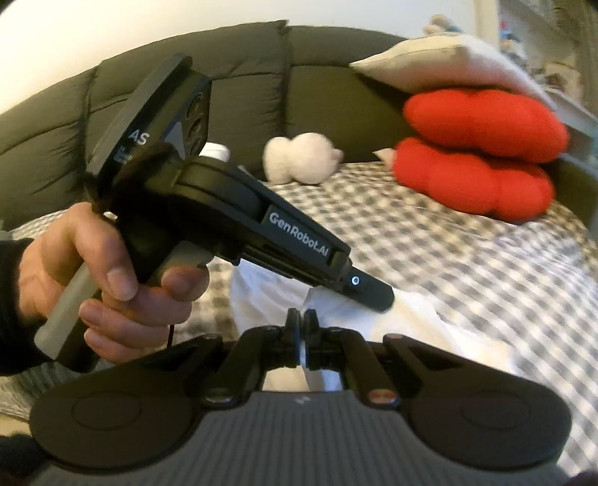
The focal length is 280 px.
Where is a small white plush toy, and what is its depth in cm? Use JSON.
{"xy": [308, 159], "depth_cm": 52.7}
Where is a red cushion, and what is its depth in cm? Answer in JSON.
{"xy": [495, 122], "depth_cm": 33.3}
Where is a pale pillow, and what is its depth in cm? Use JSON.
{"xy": [445, 60], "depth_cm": 34.3}
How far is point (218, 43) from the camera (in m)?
0.552
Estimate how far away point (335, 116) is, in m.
0.640
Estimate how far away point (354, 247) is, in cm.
36.5
